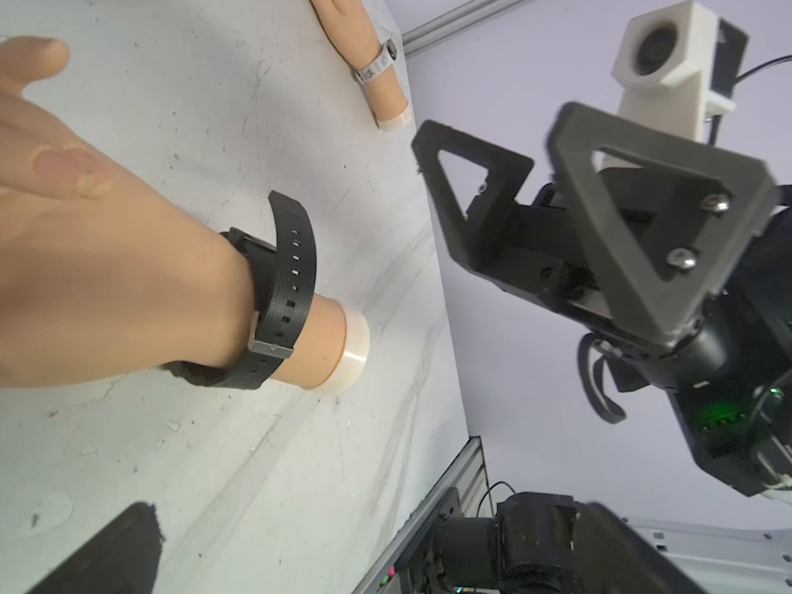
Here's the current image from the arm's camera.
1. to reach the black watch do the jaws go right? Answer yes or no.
No
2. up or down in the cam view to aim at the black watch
Move up in the image.
